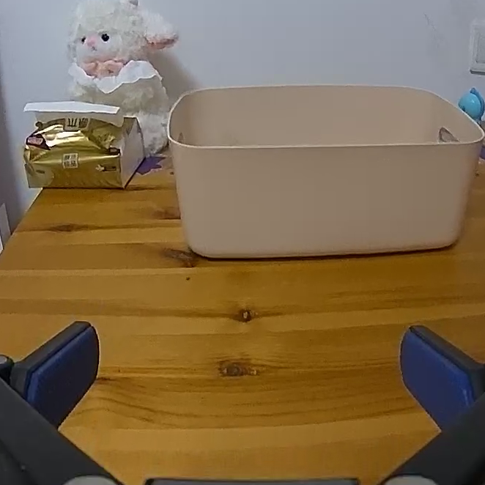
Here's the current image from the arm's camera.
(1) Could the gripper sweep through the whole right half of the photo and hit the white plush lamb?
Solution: no
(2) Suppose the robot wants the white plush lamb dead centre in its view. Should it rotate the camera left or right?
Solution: left
